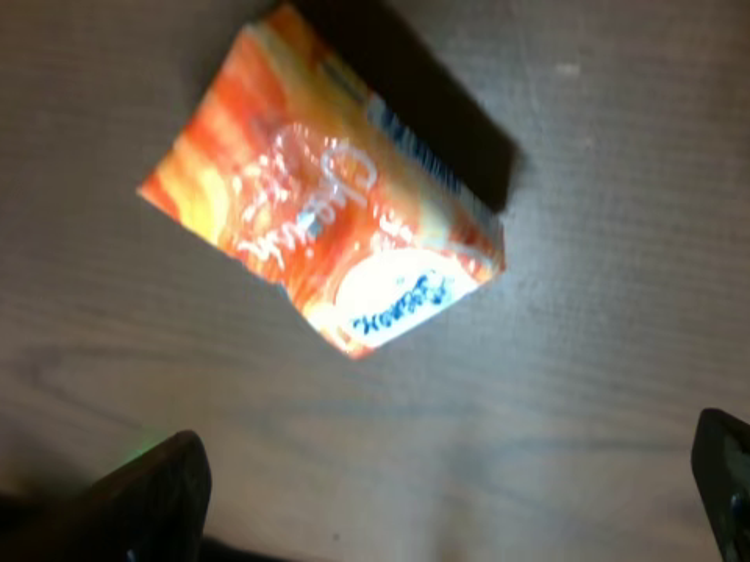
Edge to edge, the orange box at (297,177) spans 6.7cm.
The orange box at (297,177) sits 10.4cm from the camera.
